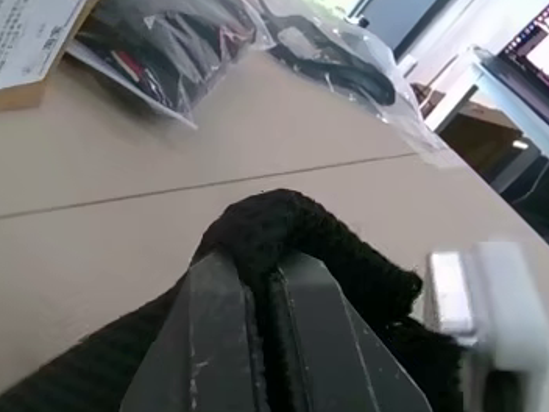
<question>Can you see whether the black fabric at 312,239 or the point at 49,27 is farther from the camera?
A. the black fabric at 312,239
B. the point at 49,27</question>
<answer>B. the point at 49,27</answer>
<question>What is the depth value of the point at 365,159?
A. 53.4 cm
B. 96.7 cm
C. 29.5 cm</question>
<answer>A. 53.4 cm</answer>
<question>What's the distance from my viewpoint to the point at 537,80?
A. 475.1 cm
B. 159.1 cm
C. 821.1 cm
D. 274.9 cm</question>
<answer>B. 159.1 cm</answer>
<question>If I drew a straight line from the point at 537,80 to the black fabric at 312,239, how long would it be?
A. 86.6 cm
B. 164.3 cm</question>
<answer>B. 164.3 cm</answer>
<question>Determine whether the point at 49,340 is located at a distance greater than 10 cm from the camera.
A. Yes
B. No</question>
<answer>A. Yes</answer>
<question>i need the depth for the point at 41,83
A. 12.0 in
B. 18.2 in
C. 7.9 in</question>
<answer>A. 12.0 in</answer>
